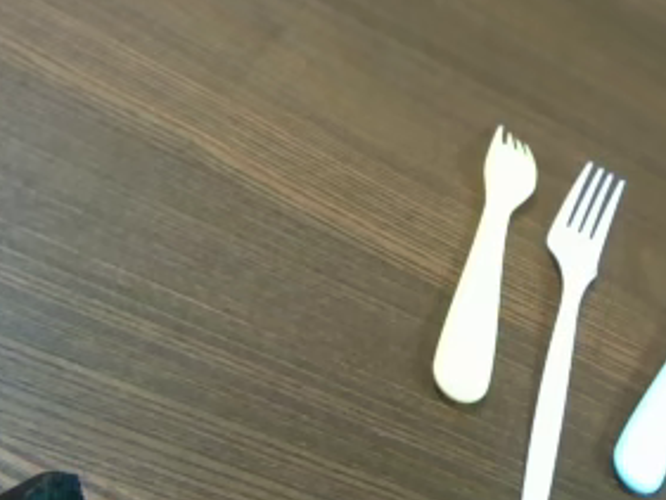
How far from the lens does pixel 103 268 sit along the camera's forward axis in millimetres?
256

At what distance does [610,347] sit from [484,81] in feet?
0.526

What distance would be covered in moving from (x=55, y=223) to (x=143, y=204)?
0.029 m

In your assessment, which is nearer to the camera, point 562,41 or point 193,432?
point 193,432

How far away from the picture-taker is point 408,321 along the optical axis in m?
0.286

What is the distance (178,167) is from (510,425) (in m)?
0.153

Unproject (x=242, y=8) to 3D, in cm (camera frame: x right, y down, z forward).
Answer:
(-4.0, -11.0, 36.1)

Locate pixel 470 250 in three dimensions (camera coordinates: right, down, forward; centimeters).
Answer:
(5.8, 0.0, 32.0)

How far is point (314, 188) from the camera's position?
30.9 centimetres

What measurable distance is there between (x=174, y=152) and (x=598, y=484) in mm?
197

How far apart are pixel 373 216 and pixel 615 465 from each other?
13.4 centimetres

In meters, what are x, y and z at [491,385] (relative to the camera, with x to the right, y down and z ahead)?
(0.059, 0.050, 0.281)

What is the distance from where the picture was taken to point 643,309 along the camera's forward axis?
0.336 m

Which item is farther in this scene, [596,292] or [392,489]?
[596,292]

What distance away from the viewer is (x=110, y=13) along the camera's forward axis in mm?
327

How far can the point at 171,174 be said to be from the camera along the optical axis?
0.946ft

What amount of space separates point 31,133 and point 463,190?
0.171m

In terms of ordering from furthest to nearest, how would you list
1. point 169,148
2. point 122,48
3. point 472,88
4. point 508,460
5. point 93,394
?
1. point 472,88
2. point 122,48
3. point 169,148
4. point 508,460
5. point 93,394

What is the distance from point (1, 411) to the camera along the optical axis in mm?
220

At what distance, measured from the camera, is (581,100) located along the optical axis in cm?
42.5

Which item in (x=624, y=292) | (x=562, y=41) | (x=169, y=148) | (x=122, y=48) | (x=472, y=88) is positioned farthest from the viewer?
(x=562, y=41)

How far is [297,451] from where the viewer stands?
0.241 m

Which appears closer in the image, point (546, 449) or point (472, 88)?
point (546, 449)
